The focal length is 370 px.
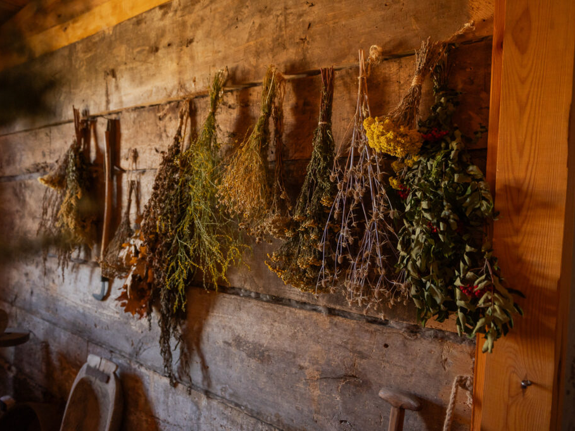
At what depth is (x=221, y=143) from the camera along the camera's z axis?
4.97 ft

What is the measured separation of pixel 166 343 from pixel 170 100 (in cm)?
113

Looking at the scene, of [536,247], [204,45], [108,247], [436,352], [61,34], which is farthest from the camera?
[61,34]

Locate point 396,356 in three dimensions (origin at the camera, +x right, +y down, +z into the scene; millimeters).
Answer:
(339, 439, 1140)

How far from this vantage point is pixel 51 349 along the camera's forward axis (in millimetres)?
2432

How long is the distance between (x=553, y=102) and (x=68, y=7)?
2.63 m

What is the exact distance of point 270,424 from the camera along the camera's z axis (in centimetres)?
140

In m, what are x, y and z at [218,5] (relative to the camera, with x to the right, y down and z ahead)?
(-0.29, -0.89, 1.56)

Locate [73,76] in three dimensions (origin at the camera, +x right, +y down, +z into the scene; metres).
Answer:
(-1.32, -0.86, 2.25)

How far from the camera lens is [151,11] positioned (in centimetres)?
182

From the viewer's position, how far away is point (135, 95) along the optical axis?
1.88 metres

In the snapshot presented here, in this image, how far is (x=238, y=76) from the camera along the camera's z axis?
4.92ft

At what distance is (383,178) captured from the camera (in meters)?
1.12

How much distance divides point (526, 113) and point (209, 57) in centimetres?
123

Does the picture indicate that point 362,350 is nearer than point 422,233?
No

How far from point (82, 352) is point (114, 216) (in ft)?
2.94

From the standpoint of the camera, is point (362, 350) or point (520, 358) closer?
point (520, 358)

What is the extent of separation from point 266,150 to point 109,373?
1.50 m

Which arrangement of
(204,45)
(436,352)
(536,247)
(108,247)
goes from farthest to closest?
(108,247) → (204,45) → (436,352) → (536,247)

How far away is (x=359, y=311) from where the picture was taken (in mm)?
1208

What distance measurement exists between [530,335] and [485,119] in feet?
1.87

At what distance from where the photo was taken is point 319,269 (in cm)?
113
